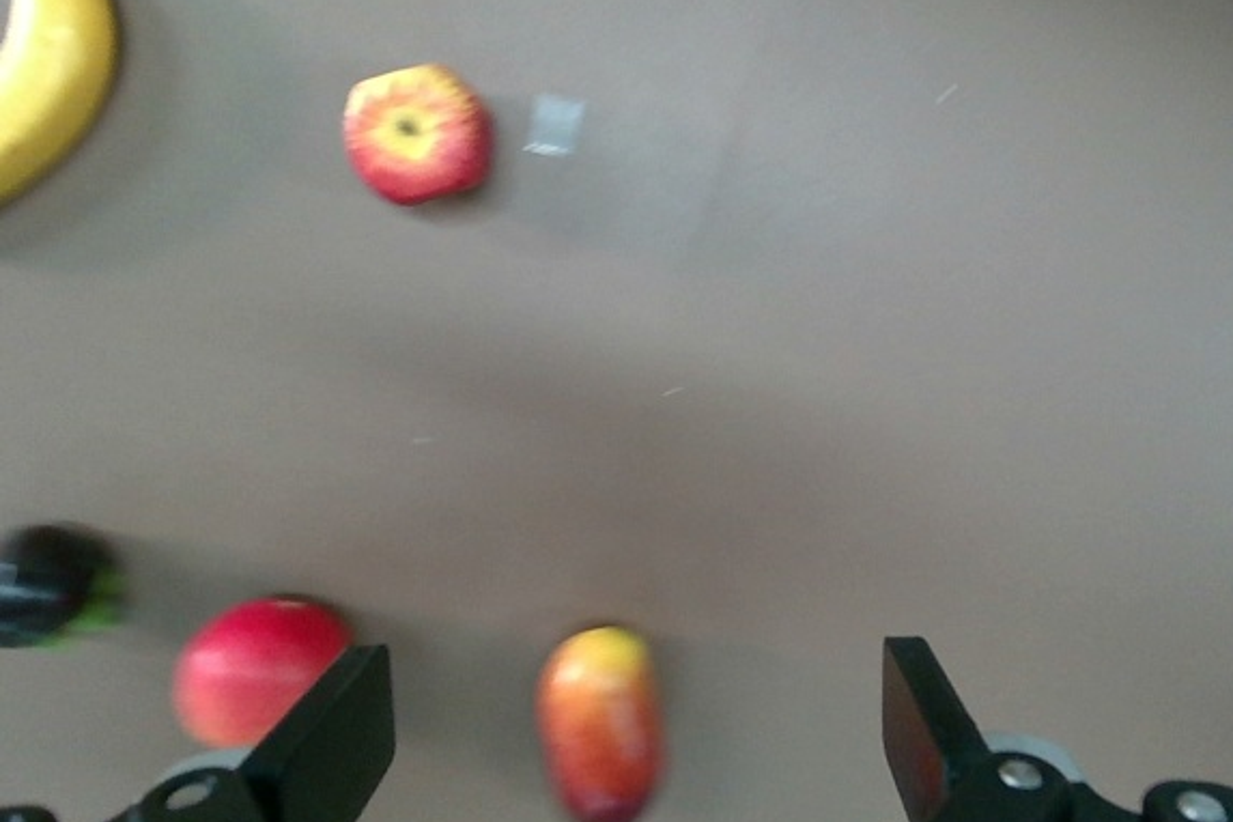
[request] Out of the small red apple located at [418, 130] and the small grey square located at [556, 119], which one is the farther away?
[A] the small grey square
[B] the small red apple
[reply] [A] the small grey square
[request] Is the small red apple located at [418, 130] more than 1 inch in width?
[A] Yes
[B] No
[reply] [A] Yes
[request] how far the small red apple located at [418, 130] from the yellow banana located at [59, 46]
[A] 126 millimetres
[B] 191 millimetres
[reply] [B] 191 millimetres
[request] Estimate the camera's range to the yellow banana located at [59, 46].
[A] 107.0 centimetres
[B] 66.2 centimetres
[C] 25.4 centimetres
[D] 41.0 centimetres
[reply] [D] 41.0 centimetres
